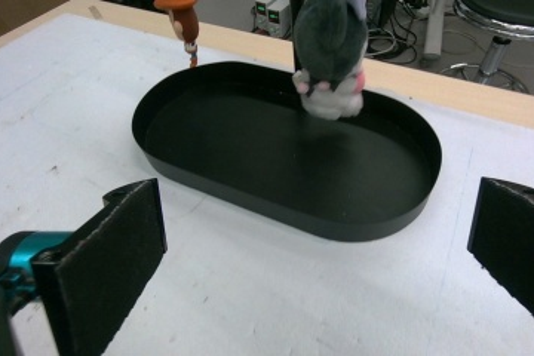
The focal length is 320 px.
Input: To reach the black oval tray at pixel column 192, row 178, does the grey plush toy at pixel column 331, row 55 need to go left or right, judging by the image?
Output: Left
Input: Which side of the image should the small red-brown charm at pixel column 178, row 20 move toward to become horizontally centred?
Output: Right
Input: Relative to where the black oval tray at pixel column 192, row 178 is in the frame, is the grey plush toy at pixel column 331, row 55 up or down?
Output: Up
Input: Moving the small red-brown charm at pixel column 178, row 20 toward the black oval tray at pixel column 192, row 178: up or down, as seen in the picture?
Output: Down
